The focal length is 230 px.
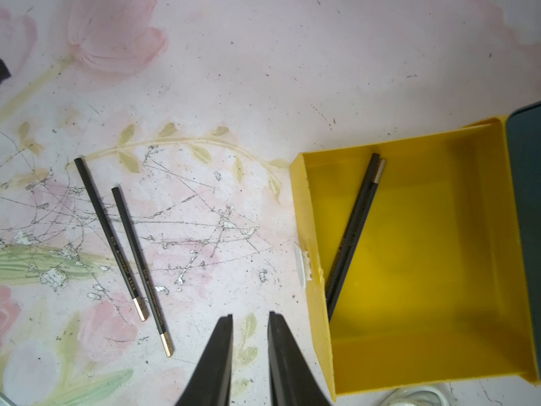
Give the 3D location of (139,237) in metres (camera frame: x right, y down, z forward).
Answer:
(-0.143, 0.034, 0.234)

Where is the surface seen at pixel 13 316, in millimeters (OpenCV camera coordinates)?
(-279, 115, 221)

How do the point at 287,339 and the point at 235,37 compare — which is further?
the point at 235,37

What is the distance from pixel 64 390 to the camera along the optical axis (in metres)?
0.226

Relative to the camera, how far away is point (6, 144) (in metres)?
0.219

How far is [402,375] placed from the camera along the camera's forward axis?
0.203 meters

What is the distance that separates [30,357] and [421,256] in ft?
1.408

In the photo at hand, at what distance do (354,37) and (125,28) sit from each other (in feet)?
0.827

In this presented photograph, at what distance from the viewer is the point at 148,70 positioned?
234mm

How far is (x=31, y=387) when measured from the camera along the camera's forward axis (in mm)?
223

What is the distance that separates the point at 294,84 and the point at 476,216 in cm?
23.0

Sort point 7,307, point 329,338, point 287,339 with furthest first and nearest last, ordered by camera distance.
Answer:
1. point 7,307
2. point 329,338
3. point 287,339

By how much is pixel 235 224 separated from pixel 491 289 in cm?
27.2

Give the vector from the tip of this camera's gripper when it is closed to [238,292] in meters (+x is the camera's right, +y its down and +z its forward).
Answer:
(-0.027, 0.040, 0.148)

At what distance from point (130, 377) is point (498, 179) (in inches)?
15.25

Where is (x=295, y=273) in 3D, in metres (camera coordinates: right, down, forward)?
(0.025, 0.071, 0.250)

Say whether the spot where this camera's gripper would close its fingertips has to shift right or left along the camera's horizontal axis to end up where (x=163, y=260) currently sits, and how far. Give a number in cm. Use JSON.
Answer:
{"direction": "left", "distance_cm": 10.7}

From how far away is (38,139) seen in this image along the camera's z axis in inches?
8.76

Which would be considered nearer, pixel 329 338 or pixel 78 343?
pixel 329 338

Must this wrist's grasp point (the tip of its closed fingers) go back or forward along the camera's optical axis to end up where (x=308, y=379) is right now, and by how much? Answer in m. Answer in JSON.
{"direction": "back", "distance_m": 0.031}

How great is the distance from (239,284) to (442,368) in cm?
18.7

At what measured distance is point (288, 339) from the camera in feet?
0.261

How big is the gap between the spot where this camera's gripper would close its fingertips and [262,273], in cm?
15.2

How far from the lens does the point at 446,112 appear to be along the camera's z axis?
26.4cm

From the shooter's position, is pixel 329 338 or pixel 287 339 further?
pixel 329 338

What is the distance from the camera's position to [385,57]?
25.8cm

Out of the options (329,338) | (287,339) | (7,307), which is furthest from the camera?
(7,307)
